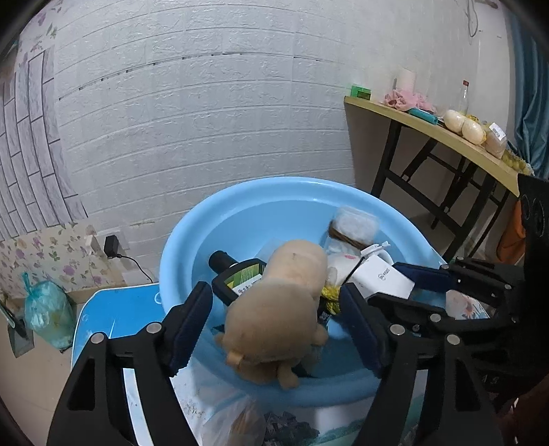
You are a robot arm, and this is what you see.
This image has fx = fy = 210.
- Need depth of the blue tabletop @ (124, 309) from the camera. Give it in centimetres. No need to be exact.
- I'd say 20 cm.
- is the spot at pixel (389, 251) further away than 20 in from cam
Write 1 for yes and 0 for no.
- 0
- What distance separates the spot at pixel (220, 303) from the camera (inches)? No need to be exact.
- It's roughly 7 in from the lens.
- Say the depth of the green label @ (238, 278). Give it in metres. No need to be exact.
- 0.18 m or so.
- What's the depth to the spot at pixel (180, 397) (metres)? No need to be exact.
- 0.14 m.
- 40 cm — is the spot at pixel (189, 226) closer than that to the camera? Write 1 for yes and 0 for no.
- 1
